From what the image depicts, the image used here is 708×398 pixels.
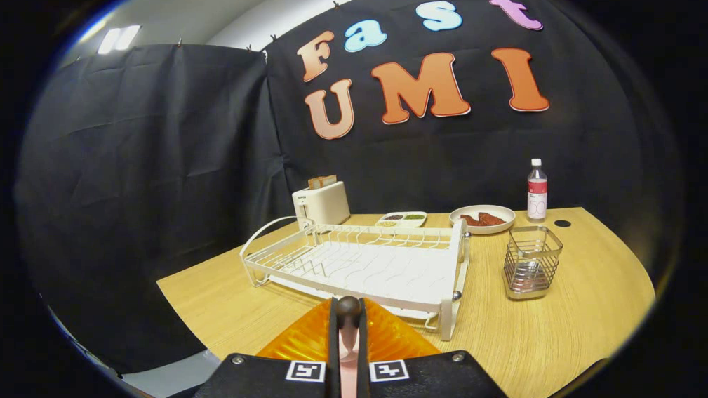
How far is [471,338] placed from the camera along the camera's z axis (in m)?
0.205

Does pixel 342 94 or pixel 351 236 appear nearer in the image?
pixel 351 236

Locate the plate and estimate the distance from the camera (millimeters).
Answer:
[483,225], 520 millimeters

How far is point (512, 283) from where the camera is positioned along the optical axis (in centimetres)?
24.9

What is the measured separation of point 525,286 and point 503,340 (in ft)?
0.318

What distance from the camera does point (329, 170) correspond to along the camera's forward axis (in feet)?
3.438

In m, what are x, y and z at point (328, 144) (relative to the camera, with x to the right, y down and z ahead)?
(-0.117, -0.287, 1.018)

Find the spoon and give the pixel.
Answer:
(347, 337)

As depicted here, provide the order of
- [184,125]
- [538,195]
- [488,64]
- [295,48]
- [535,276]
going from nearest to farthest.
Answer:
1. [535,276]
2. [538,195]
3. [488,64]
4. [184,125]
5. [295,48]

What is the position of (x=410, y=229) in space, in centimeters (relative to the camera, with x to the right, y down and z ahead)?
(11.5, 7.2, 45.8)

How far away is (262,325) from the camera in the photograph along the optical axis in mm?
289

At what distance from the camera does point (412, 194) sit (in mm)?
863

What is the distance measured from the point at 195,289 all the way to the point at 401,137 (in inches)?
34.13

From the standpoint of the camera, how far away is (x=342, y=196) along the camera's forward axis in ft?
2.671

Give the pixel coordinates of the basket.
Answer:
(530, 261)

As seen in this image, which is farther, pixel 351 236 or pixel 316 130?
pixel 316 130

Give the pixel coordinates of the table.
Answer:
(557, 337)

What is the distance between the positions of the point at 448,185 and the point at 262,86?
1130 millimetres

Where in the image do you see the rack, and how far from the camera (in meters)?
(361, 269), 0.426 meters

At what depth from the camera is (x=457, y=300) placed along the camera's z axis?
0.212 m

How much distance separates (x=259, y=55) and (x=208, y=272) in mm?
1398

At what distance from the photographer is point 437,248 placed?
44.1cm
